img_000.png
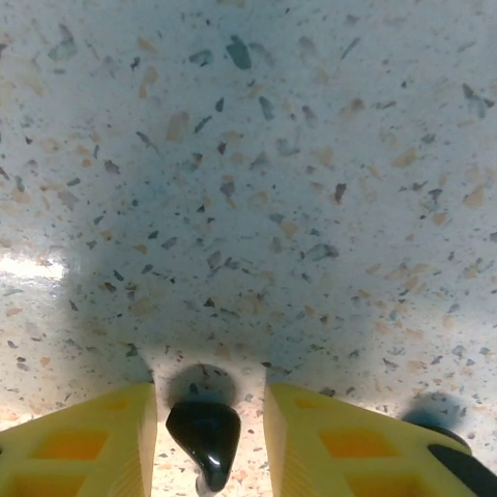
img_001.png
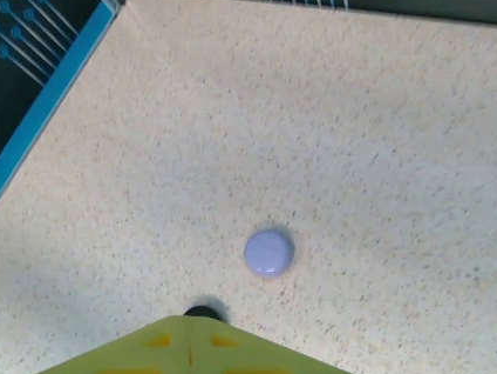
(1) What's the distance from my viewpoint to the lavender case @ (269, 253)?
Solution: 46.1 cm.
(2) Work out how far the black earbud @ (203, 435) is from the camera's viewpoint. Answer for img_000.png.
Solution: 8.7 cm.
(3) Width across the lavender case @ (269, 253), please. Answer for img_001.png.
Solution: 5.1 cm.
